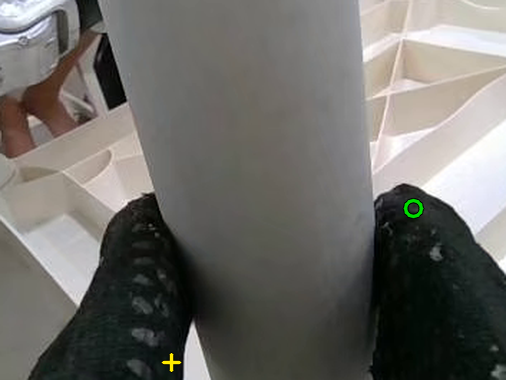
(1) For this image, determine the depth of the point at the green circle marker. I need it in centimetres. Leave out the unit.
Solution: 8.5
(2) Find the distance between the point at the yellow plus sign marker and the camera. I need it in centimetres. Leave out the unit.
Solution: 6.8
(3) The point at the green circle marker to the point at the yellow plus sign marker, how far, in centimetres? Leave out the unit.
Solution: 4.1
